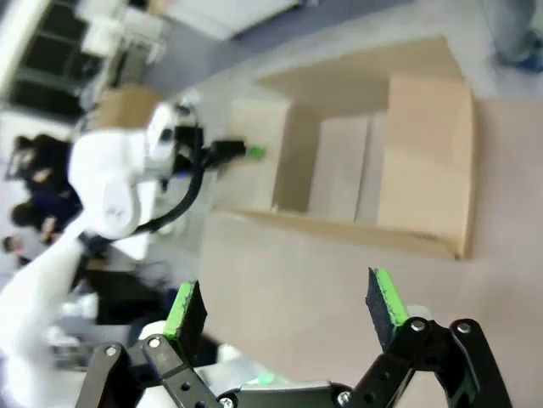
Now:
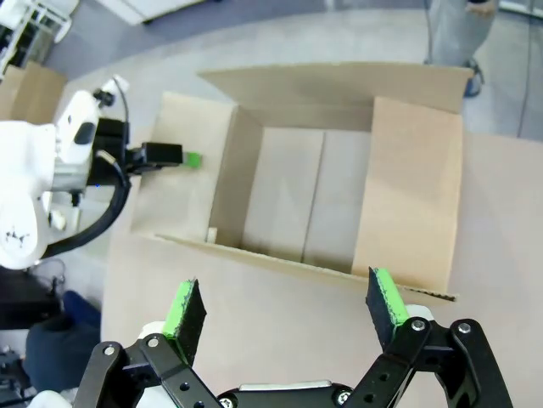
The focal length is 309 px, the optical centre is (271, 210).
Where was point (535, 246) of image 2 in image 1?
out of view
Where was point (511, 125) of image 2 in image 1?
out of view
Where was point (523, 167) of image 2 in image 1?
out of view
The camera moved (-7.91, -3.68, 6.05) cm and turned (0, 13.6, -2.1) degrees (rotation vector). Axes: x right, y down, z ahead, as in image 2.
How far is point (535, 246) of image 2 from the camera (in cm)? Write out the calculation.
Match in image 1: out of view, so can't triangulate
Depth by eye ~ 34.8 cm
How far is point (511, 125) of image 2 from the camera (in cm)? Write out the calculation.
Match in image 1: out of view, so can't triangulate
Depth by eye ~ 104.4 cm
